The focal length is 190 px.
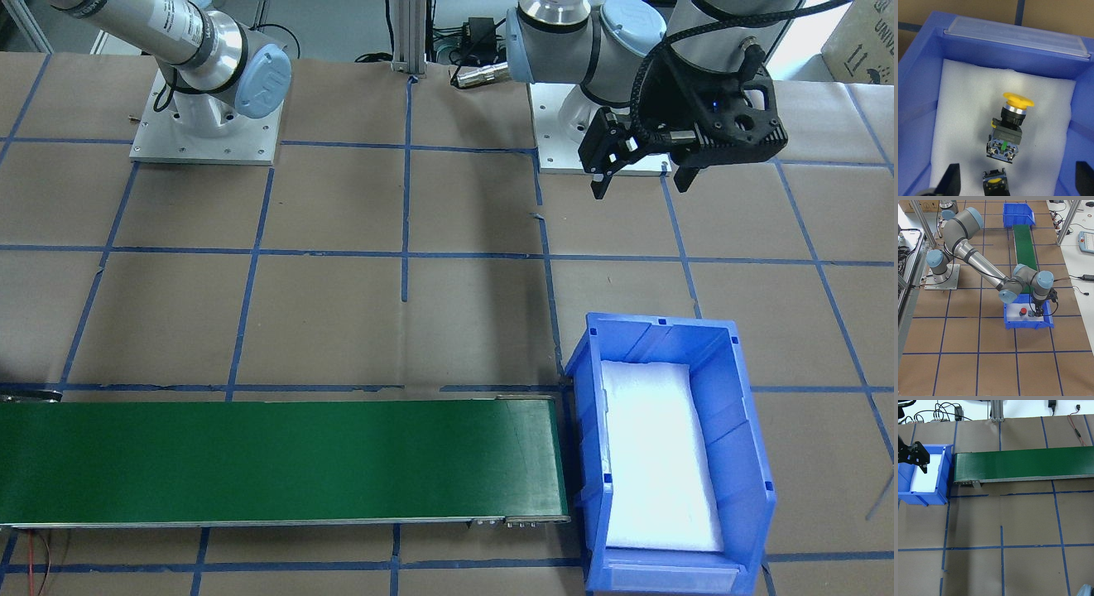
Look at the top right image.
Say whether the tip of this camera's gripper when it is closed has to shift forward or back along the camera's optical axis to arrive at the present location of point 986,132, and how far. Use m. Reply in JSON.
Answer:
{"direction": "forward", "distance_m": 0.085}

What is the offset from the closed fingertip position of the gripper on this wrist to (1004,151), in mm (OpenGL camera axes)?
(-8, -2, -54)

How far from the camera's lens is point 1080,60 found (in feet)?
0.678

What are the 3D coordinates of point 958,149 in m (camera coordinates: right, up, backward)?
(-0.049, -0.067, -0.246)

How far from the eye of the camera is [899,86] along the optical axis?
0.469 feet

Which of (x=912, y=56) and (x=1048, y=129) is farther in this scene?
(x=1048, y=129)

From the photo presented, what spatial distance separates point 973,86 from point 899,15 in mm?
140

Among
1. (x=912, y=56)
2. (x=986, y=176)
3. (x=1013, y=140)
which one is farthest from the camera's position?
(x=986, y=176)

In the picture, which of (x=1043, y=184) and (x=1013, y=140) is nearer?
(x=1013, y=140)

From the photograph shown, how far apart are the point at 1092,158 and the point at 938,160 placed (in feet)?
0.600

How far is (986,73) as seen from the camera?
238mm

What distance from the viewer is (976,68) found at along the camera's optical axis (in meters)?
0.237

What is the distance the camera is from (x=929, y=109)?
213 millimetres

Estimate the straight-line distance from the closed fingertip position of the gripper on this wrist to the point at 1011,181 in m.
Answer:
0.107

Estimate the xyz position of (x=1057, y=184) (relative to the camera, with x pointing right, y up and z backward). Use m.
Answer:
(0.083, -0.116, -0.249)

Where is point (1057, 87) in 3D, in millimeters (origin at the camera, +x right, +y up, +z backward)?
(79, 14, -241)

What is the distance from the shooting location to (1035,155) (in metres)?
0.249

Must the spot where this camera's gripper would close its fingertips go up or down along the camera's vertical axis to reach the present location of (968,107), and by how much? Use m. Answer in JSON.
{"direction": "up", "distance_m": 0.047}

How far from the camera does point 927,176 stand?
9.28 inches

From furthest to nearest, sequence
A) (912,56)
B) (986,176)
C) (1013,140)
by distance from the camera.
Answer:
(986,176) → (1013,140) → (912,56)

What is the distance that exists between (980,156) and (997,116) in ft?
0.187

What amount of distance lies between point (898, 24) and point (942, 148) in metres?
0.176

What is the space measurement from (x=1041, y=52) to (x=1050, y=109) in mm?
78

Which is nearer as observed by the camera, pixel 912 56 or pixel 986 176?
pixel 912 56

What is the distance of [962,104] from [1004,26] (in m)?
0.108

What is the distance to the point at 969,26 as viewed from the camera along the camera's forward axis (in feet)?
0.680

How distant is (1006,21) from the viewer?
260mm
